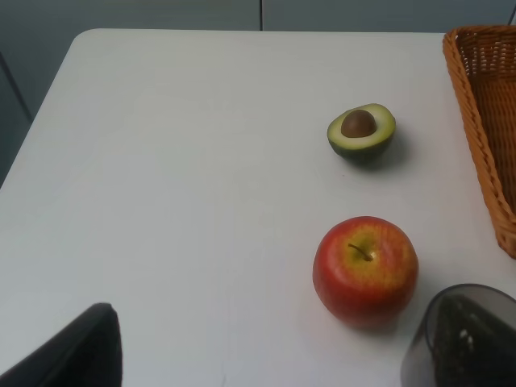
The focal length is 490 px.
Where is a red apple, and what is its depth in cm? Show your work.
Location: (364, 270)
Edges: (327, 232), (403, 308)
Size in the image = √((403 - 327)² + (308 - 232)²) = 107 px
Actual size ≈ 7.6 cm
Distance from the camera = focal length · actual size / size in the image = 490 · 7.6 / 107 = 34.8 cm
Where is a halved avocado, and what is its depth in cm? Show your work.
Location: (362, 130)
Edges: (351, 108), (375, 157)
Size in the image = √((375 - 351)² + (157 - 108)²) = 55 px
Actual size ≈ 5.4 cm
Distance from the camera = focal length · actual size / size in the image = 490 · 5.4 / 55 = 48.1 cm
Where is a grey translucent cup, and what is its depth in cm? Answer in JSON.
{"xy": [463, 339], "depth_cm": 9.6}
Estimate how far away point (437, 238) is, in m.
0.443
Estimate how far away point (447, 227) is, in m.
0.451
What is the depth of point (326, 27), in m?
0.691
